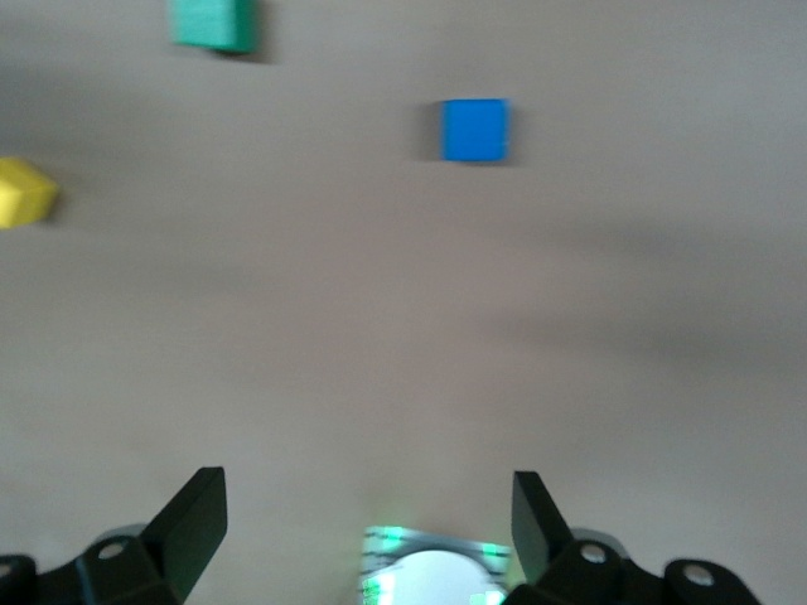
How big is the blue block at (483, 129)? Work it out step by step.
Real span ≈ 5.4 cm
Opposite edges: (443, 129), (507, 129)
Span in pixels = 507 − 443 = 64 px
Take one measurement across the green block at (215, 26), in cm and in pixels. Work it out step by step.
Real span ≈ 7.0 cm
Opposite edges: (172, 26), (255, 26)
Span in pixels = 255 − 172 = 83 px
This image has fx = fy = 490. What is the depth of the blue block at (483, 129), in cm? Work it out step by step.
Distance = focal length × real span ÷ span in pixels = 490 × 5.4 ÷ 64 = 41.3 cm
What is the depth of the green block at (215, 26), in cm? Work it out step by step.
Distance = focal length × real span ÷ span in pixels = 490 × 7.0 ÷ 83 = 41.3 cm
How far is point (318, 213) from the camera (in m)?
0.499
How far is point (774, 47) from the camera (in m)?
0.404
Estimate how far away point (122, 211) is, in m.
0.519
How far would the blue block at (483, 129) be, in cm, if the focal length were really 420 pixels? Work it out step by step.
Distance = focal length × real span ÷ span in pixels = 420 × 5.4 ÷ 64 = 35.4 cm
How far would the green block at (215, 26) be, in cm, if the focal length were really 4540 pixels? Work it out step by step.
Distance = focal length × real span ÷ span in pixels = 4540 × 7.0 ÷ 83 = 382.9 cm
